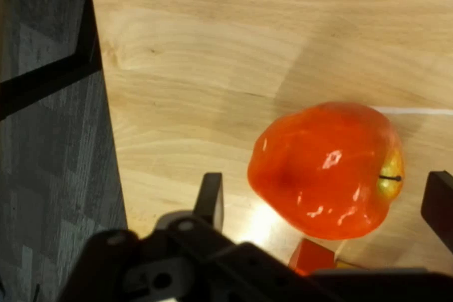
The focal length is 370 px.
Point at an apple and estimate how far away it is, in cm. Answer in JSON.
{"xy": [326, 170], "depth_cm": 17.4}
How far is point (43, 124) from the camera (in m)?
1.452
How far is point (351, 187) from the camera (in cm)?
17.4
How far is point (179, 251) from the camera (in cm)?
10.7
